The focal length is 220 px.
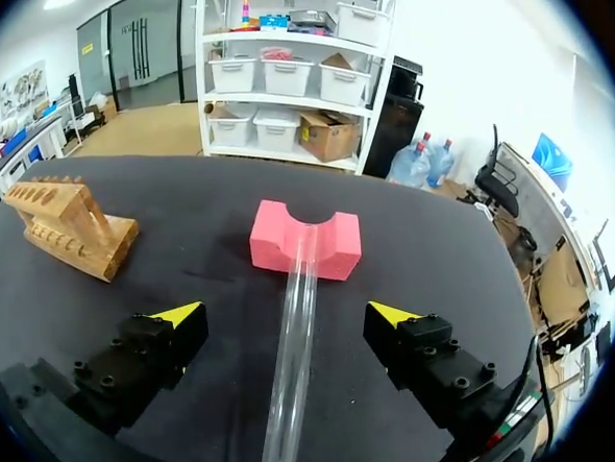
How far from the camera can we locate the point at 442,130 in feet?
5.339

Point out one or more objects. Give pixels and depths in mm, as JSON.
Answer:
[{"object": "pink block", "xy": [274, 240], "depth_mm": 154}, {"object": "test tube", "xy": [294, 345], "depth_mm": 138}]

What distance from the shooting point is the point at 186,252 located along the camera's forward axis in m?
0.175

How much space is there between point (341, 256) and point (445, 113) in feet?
6.925

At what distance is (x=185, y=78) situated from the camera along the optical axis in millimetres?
2349

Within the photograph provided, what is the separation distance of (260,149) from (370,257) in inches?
55.95

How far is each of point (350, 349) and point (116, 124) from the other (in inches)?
151.74

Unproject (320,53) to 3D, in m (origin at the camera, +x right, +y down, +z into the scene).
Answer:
(0.123, -1.320, 1.252)

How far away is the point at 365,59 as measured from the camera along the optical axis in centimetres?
126.9

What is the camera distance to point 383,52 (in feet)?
2.915

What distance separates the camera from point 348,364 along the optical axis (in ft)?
0.451

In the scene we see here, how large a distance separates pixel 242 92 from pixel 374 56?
3.422 feet

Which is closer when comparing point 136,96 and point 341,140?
point 341,140

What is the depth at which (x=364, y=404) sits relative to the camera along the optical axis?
11.7 cm

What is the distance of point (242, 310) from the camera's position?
153mm

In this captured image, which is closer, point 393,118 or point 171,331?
point 171,331

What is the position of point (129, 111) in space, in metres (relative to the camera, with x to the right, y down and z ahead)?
(-3.031, -2.090, 2.444)
